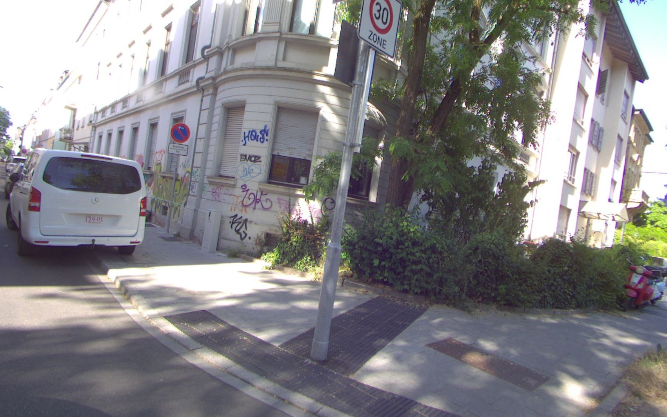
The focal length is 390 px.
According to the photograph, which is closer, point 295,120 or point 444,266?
point 444,266

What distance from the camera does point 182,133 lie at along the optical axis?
1138 centimetres

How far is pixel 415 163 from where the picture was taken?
7.95m

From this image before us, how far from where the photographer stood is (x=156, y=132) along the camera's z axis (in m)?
14.3

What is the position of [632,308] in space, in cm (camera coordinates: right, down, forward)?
(806, 261, 1077)

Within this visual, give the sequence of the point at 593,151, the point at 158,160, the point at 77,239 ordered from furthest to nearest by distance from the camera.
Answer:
1. the point at 593,151
2. the point at 158,160
3. the point at 77,239

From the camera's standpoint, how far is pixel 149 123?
49.9 feet

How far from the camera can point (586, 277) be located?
8607 mm

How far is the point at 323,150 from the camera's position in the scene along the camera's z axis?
29.8ft

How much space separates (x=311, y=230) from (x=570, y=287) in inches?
211

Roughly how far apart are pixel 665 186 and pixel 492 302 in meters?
59.4

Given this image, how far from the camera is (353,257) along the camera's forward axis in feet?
24.3

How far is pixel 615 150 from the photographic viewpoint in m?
24.6

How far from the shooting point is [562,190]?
17948 millimetres

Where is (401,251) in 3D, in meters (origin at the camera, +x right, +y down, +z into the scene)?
(1.22, 0.75, 7.09)

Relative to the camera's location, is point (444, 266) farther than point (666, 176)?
No

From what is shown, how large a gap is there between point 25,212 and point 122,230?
1439 millimetres

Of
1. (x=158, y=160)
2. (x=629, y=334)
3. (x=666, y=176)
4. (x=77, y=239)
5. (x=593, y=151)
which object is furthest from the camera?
(x=666, y=176)

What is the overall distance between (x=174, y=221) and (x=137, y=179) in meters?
5.15

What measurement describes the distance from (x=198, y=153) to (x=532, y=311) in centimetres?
910

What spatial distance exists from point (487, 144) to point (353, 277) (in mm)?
4305

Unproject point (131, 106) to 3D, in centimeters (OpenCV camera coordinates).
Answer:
(-951, -459, 1785)

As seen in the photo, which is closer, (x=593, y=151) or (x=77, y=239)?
(x=77, y=239)
